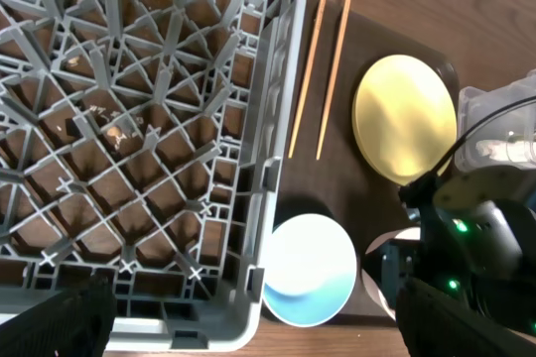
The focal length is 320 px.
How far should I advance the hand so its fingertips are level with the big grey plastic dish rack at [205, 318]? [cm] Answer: 13.9 cm
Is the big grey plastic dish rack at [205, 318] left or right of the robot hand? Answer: Left
